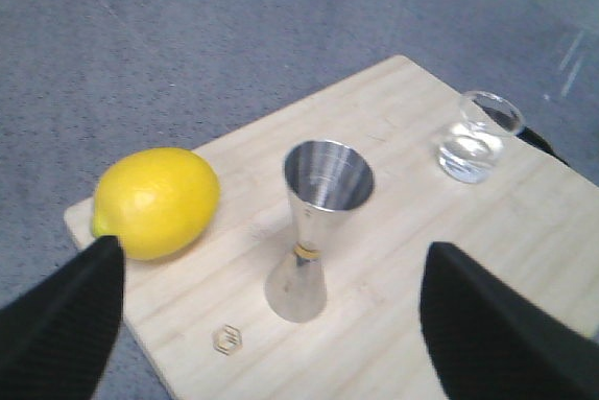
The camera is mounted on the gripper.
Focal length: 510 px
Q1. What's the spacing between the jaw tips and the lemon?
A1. Around 20.0 cm, I'd say.

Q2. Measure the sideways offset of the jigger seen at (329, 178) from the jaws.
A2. Probably 3.0 cm to the right.

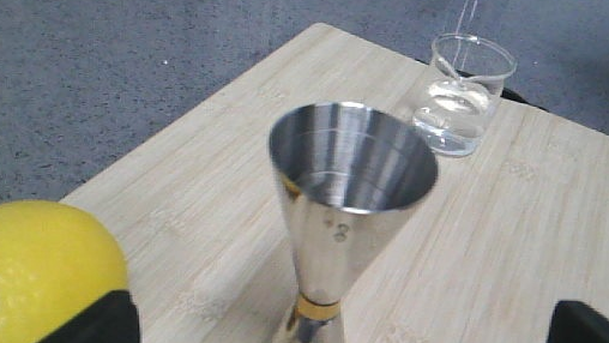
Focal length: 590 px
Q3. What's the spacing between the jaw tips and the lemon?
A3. Around 11.3 cm, I'd say.

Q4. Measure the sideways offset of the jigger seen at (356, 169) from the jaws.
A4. Probably 0.4 cm to the right.

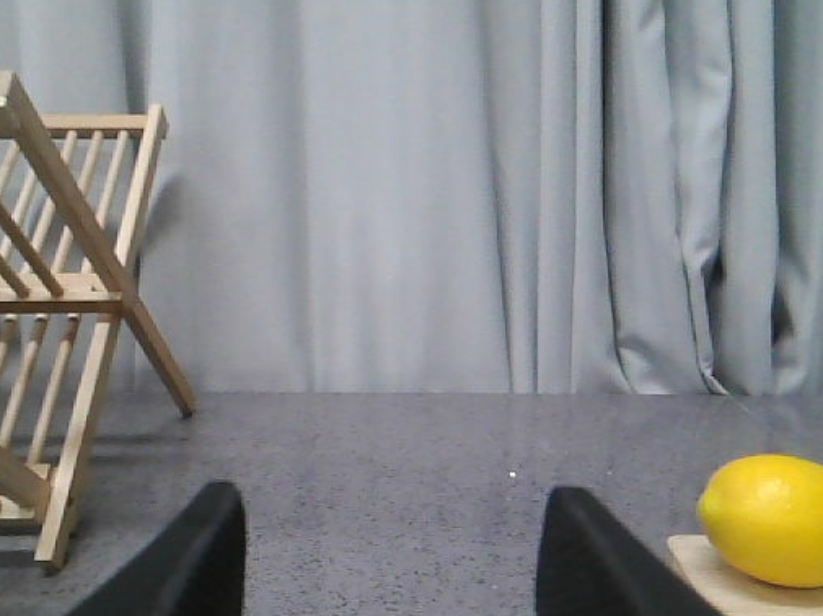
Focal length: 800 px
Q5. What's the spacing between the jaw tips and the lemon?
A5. Around 33.0 cm, I'd say.

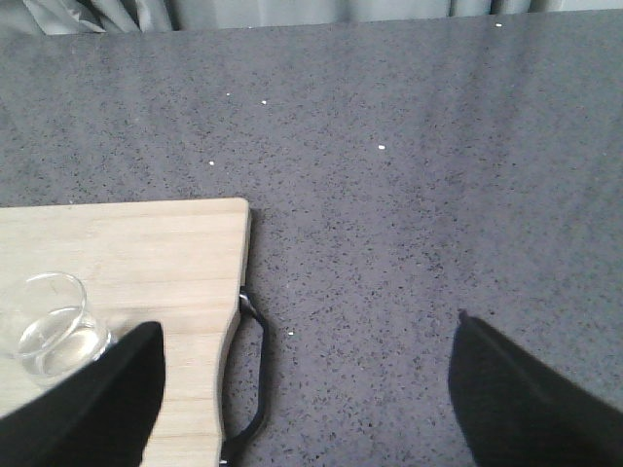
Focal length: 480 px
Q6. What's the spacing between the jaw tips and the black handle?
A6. Around 16.0 cm, I'd say.

